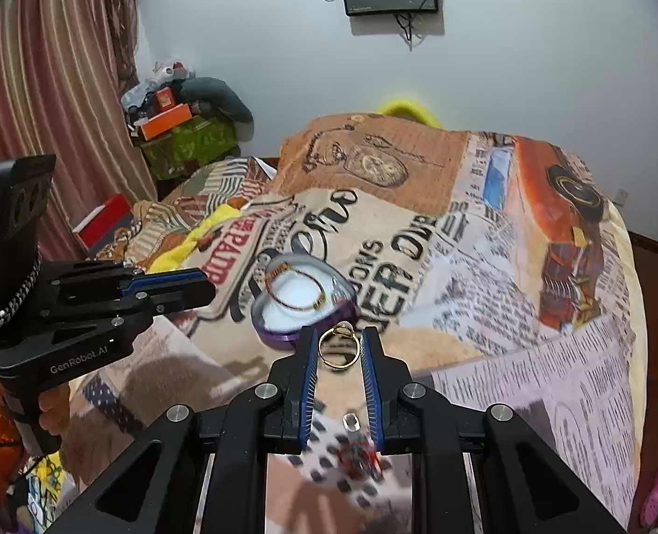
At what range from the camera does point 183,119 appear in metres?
1.223

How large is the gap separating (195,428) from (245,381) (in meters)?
0.184

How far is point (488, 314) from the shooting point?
0.242m

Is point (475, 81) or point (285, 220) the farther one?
point (475, 81)

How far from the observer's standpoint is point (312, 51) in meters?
1.117

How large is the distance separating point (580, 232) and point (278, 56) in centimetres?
150.3

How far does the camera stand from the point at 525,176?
1.578 feet

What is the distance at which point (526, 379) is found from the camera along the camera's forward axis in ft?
0.667

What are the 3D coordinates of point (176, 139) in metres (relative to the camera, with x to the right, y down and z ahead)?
(-0.810, -0.673, 1.256)

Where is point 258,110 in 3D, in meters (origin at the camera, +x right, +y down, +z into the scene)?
(-0.420, -0.917, 1.477)

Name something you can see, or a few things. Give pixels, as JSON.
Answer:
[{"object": "larger gold ring", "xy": [339, 347]}, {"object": "small clear stone", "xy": [350, 421]}]

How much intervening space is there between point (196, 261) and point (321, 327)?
20.7 cm

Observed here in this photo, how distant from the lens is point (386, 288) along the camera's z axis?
301 millimetres

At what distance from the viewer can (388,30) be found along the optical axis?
3.022 feet

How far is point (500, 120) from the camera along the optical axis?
100.0 cm

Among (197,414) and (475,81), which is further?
(475,81)

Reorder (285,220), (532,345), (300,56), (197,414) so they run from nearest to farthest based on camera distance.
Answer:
(197,414) < (532,345) < (285,220) < (300,56)

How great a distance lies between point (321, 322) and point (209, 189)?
37.59 inches
